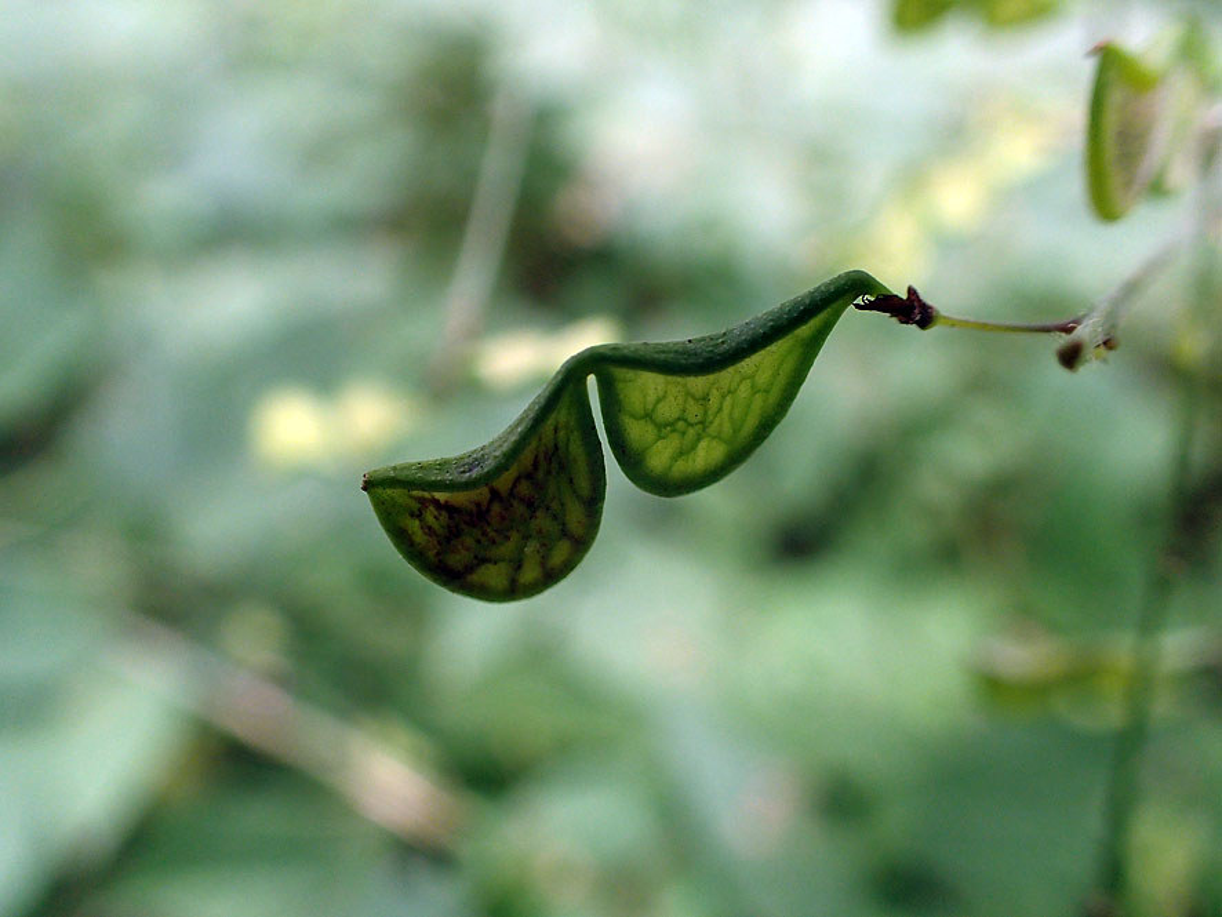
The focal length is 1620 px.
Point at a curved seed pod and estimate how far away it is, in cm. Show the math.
Position in the image: (560, 454)
Endpoints: (403, 553), (883, 293)
Size in pixels = √((883 − 403)² + (553 − 293)²) = 546 px
Physical size ≈ 1.7 cm
Distance = focal length × physical size / size in pixels = 1620 × 1.7 / 546 = 5.0 cm
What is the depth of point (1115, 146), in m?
0.060
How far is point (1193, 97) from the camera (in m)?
0.065
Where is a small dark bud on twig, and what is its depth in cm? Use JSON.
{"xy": [904, 308], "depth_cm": 4.9}
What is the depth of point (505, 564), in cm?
5.1
